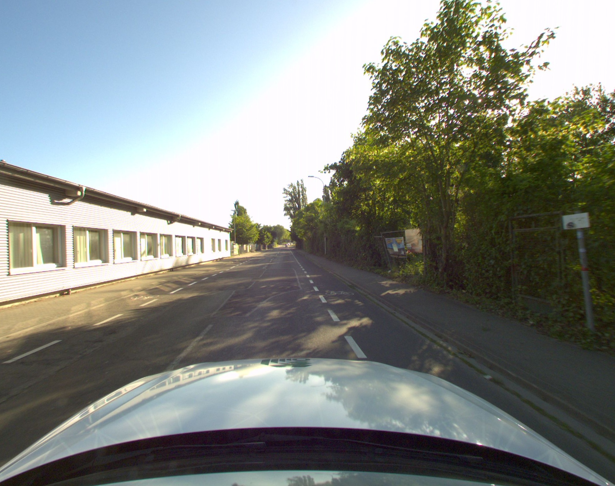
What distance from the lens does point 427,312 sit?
6736 millimetres

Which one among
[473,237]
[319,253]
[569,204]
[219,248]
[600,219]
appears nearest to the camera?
[600,219]

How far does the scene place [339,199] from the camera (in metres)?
15.8

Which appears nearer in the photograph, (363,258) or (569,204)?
(569,204)

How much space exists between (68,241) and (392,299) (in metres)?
10.8

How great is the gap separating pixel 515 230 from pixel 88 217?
13704 millimetres

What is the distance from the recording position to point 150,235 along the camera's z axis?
1703 cm

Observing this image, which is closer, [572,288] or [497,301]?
[572,288]

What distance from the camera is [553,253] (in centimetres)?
544

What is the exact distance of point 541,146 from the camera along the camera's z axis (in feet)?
21.2

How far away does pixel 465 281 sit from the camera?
27.0 feet

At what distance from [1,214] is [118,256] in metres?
6.46

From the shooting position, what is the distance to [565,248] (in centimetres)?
512

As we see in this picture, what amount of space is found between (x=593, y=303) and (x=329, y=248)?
23255 millimetres

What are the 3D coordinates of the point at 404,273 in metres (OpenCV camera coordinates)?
(3.79, 1.22, 12.50)

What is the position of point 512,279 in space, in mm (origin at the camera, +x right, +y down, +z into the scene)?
(4042, 728, 6416)

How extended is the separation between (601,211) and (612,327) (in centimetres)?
166

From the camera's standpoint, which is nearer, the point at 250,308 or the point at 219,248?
the point at 250,308

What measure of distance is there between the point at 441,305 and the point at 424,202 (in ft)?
13.7

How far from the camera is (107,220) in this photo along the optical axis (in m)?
12.2

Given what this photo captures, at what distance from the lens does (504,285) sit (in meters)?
6.74

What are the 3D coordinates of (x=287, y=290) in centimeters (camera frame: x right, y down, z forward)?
(-74, 160, 1033)

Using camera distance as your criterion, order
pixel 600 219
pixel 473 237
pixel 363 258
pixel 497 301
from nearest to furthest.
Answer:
pixel 600 219
pixel 497 301
pixel 473 237
pixel 363 258
